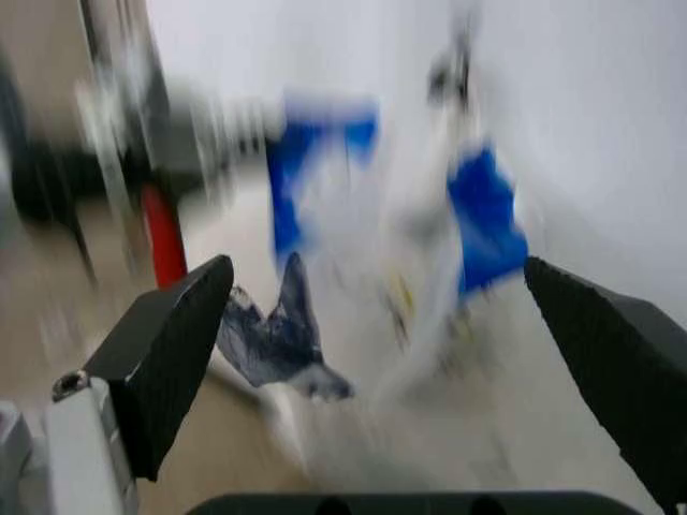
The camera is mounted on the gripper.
Q: Find the blurred bag. Give the pixel, then the depth in metres.
A: (407, 247), 0.531 metres
